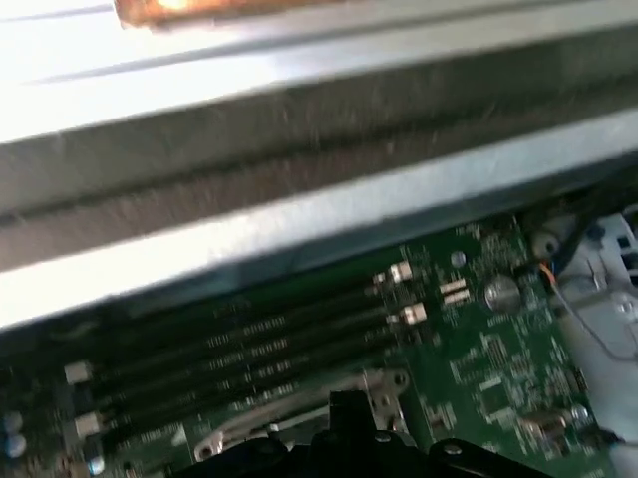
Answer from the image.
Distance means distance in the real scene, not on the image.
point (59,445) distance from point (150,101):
17.2 cm
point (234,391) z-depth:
17.7 cm
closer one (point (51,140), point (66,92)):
Point (51,140)
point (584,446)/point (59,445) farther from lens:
Point (584,446)
